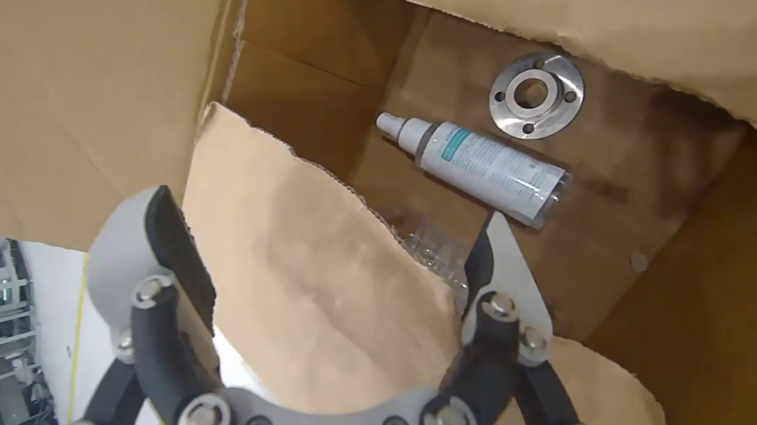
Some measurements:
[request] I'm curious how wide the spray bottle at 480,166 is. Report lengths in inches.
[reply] 1.5 inches
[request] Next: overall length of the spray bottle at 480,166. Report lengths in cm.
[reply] 13.8 centimeters
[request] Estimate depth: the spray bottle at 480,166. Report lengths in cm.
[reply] 20.8 centimeters
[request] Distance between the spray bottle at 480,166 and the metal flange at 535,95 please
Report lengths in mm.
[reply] 57 millimeters
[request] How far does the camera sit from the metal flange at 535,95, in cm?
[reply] 20.4 centimeters
